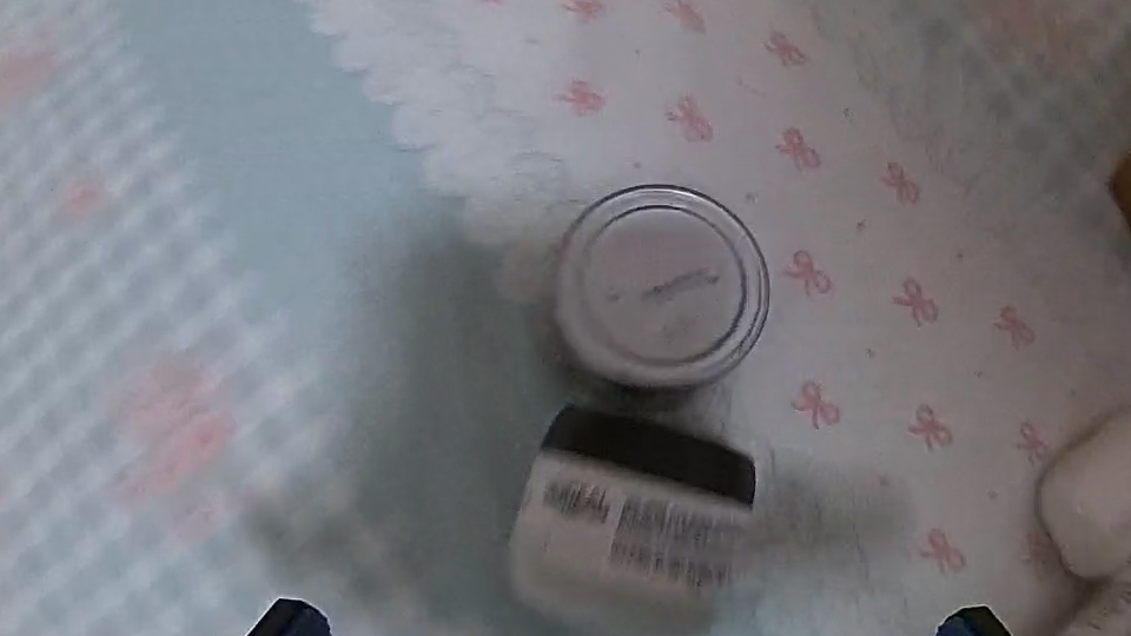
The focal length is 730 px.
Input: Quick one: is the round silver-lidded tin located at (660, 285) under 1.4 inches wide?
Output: No
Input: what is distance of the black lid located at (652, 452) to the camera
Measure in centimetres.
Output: 15.7 centimetres
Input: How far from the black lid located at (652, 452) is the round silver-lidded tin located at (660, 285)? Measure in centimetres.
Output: 4.2 centimetres
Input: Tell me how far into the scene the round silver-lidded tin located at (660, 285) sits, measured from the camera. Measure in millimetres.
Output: 171 millimetres
